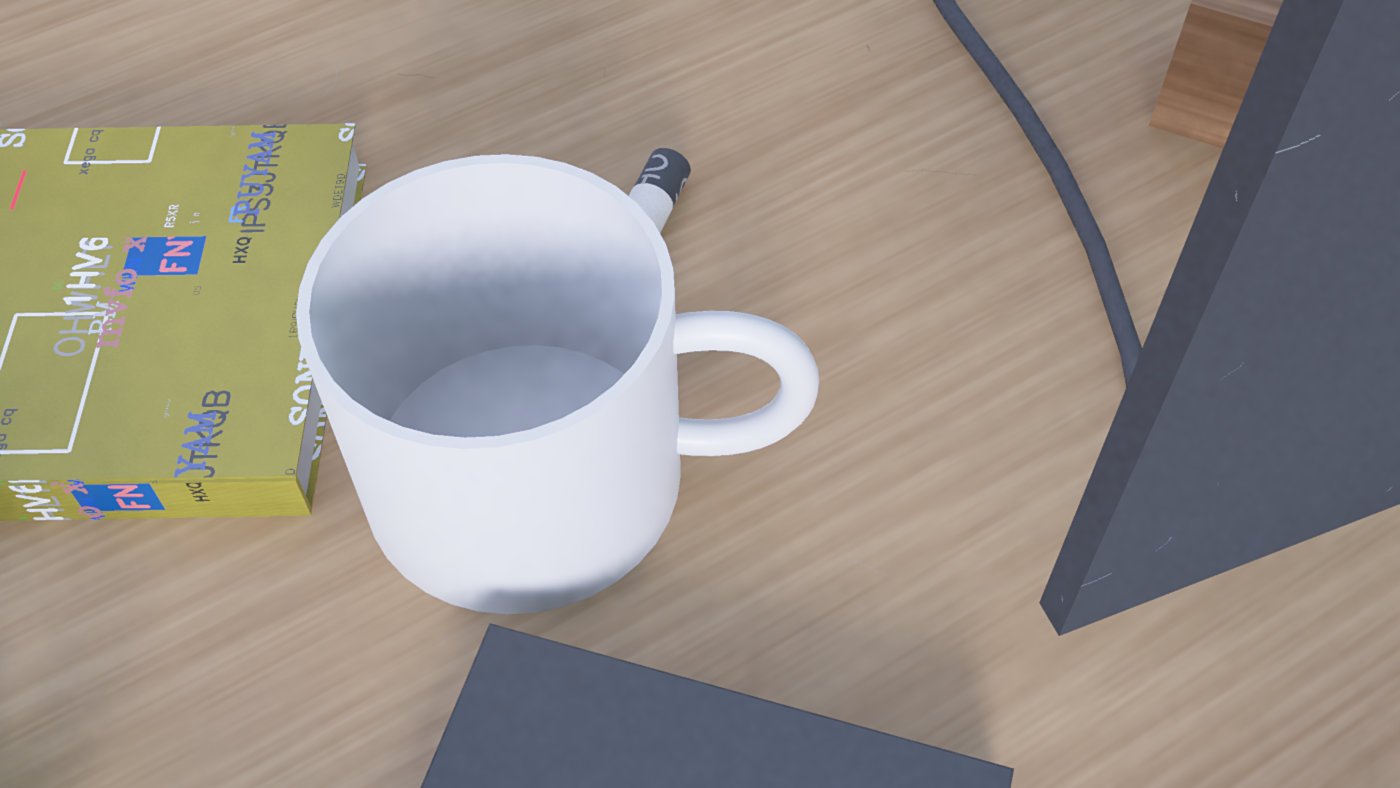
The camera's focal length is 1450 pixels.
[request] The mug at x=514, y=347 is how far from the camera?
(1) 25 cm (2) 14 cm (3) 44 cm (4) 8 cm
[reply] 3
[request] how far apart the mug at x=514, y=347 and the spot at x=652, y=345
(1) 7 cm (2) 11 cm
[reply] 2
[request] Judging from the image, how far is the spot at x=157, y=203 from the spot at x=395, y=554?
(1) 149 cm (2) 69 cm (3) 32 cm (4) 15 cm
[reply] 4
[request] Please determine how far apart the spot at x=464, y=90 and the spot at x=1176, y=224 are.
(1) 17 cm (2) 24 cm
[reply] 2
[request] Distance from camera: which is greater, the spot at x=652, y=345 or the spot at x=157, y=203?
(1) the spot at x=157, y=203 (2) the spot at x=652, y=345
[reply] 1
